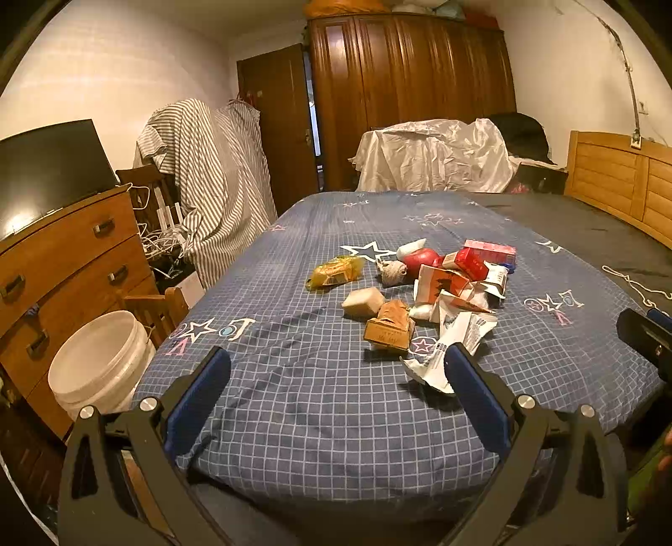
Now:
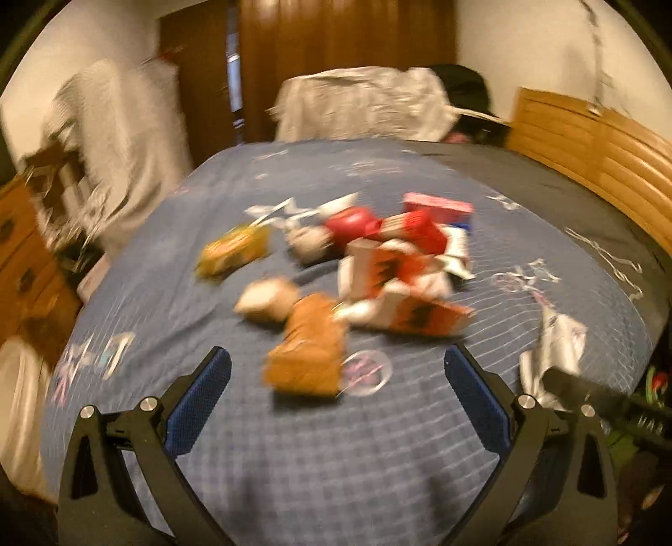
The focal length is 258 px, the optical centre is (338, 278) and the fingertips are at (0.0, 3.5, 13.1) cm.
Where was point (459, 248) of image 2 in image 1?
[498, 279]
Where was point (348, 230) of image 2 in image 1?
[419, 264]
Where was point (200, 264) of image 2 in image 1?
[310, 280]
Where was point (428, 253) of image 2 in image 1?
[474, 279]
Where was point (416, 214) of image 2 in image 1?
[466, 251]
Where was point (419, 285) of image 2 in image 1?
[464, 296]
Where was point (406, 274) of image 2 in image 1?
[455, 288]
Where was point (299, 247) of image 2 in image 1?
[384, 273]
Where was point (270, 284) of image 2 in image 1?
[367, 290]
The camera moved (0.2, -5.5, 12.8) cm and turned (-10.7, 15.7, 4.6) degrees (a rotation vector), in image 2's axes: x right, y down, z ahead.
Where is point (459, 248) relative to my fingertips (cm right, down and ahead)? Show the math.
Match in image 1: (498, 279)
Lens distortion: too large to triangulate
Depth ≈ 30.9 cm
Right of the camera ≈ 15.8 cm
Down from the camera ≈ -3.9 cm
From the fingertips = (right, down, depth) − fingertips = (15.8, -3.9, 30.9) − (0.0, 3.5, 13.1) = (15.8, -7.4, 17.8) cm
Would closing now pinch that exact spot? no
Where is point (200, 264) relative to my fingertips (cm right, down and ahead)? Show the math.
Match in image 1: (310, 280)
Lens distortion: too large to triangulate
Depth ≈ 30.2 cm
Right of the camera ≈ -17.9 cm
Down from the camera ≈ -1.8 cm
From the fingertips = (right, down, depth) − fingertips = (-17.9, -1.8, 30.2) − (0.0, 3.5, 13.1) = (-17.9, -5.3, 17.1) cm
Would closing now pinch that exact spot? no
